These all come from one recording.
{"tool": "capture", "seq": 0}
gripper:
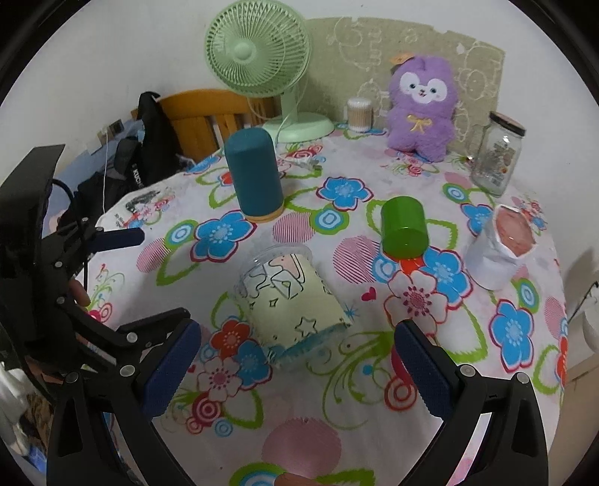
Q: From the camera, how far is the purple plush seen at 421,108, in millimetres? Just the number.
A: 302
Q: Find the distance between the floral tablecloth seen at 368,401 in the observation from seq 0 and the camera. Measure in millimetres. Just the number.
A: 148
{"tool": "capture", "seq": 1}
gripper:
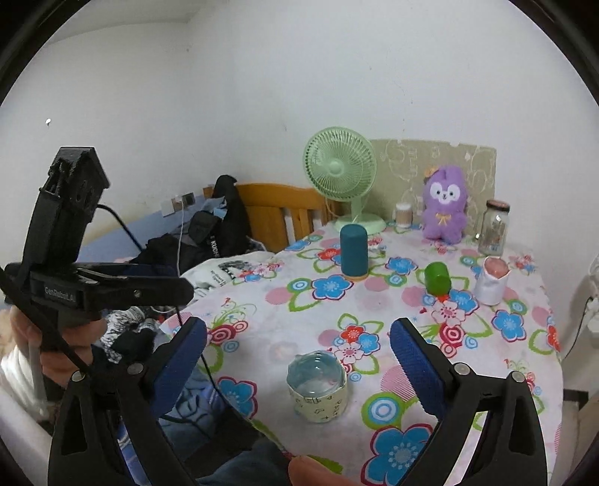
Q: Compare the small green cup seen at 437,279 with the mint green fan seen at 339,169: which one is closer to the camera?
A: small green cup
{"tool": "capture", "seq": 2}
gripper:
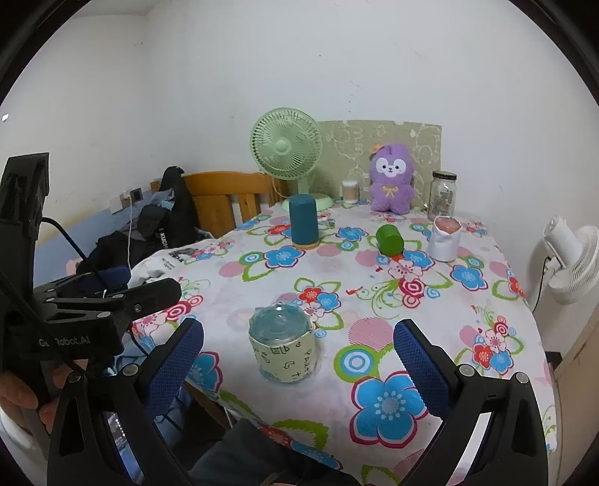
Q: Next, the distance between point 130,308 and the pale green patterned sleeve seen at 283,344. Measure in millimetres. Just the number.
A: 128
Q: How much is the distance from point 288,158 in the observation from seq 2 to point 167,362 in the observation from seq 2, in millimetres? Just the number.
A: 617
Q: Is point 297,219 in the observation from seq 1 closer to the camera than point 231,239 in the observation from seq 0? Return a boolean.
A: false
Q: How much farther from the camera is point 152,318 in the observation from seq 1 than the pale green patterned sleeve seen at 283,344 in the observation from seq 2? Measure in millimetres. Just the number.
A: 629
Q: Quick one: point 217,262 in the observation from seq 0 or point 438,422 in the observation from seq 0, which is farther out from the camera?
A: point 217,262 in the observation from seq 0
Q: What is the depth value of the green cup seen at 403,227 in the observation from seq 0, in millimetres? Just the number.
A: 199
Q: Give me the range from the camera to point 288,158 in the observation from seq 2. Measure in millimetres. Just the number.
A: 602
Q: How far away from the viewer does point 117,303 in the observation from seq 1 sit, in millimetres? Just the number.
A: 105
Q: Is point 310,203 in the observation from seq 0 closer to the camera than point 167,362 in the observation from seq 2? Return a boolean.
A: false
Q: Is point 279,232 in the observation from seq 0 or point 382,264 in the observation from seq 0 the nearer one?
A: point 382,264 in the observation from seq 0
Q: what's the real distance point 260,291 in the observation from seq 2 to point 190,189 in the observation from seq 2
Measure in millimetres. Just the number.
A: 949
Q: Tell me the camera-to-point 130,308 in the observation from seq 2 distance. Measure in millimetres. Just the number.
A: 106
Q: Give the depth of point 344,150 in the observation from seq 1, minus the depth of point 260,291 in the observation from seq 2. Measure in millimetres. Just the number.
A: 180
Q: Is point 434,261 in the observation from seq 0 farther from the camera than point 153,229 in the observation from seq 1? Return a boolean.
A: false
